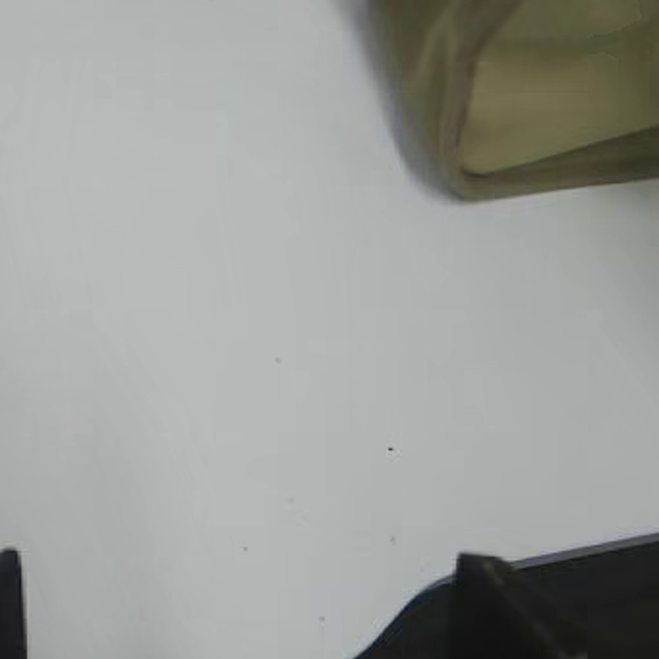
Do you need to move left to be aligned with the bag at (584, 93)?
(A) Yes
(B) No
B
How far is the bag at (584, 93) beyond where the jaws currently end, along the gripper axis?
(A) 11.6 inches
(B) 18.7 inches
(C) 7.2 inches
A
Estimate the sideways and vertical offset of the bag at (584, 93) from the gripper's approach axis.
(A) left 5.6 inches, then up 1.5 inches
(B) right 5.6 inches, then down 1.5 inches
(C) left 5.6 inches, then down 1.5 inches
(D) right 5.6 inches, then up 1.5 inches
D
